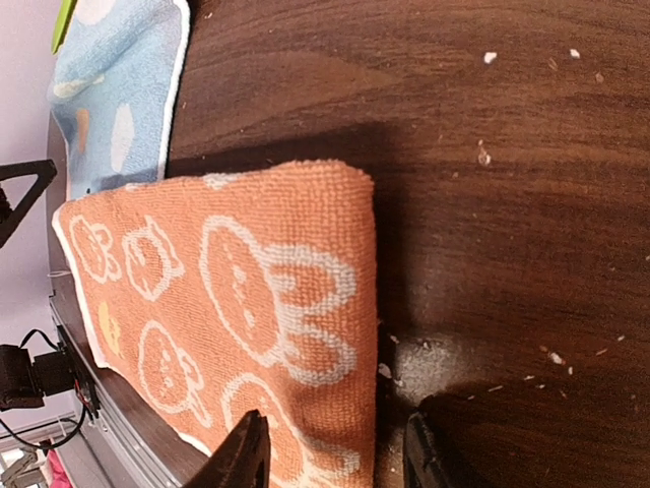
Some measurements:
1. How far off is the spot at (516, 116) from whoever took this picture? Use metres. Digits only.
0.069
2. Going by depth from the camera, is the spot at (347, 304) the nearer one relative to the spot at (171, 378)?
yes
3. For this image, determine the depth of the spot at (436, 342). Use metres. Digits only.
0.087
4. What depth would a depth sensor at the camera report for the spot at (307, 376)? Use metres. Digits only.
0.089
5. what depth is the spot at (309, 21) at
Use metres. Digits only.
0.100
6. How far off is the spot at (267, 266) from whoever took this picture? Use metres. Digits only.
0.090
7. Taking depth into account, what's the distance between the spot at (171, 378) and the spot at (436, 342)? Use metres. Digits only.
0.139
